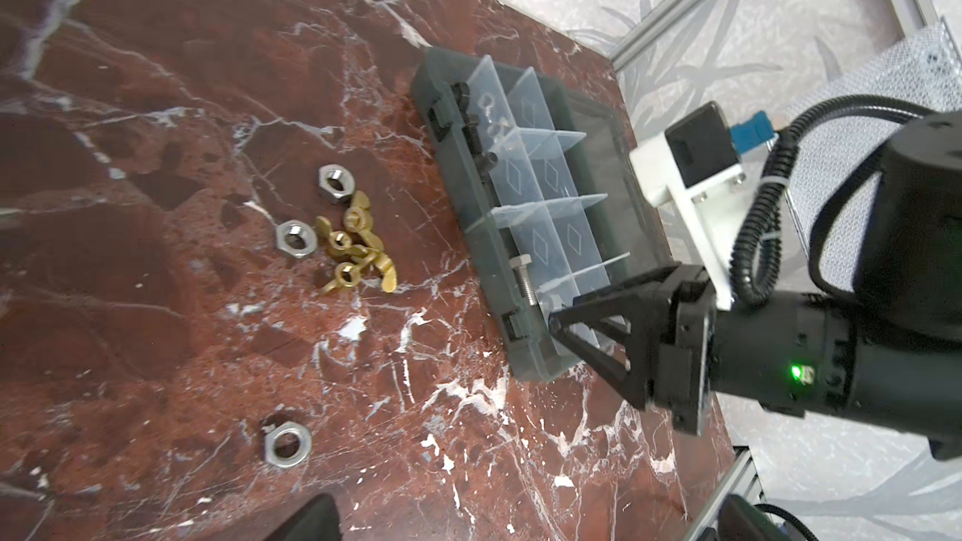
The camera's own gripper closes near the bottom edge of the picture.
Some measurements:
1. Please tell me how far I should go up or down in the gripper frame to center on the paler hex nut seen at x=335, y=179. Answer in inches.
Up 1.5 inches.
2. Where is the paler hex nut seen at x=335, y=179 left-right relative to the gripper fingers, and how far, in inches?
Left 5.8 inches.
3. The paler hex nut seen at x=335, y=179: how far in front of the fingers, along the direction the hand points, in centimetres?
About 24.1 centimetres.
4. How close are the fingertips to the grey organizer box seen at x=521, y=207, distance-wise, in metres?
About 0.290 metres.
